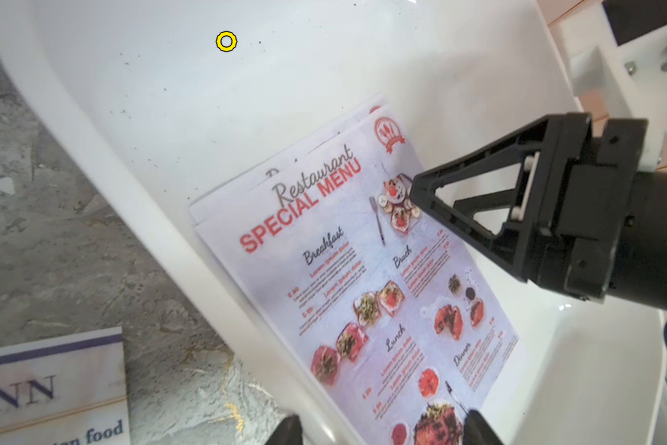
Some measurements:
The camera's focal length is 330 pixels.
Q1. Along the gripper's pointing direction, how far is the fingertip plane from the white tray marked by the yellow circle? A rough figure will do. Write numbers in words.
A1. twelve centimetres

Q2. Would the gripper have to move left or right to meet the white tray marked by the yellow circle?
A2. left

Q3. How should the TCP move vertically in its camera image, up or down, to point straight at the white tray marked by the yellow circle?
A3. up

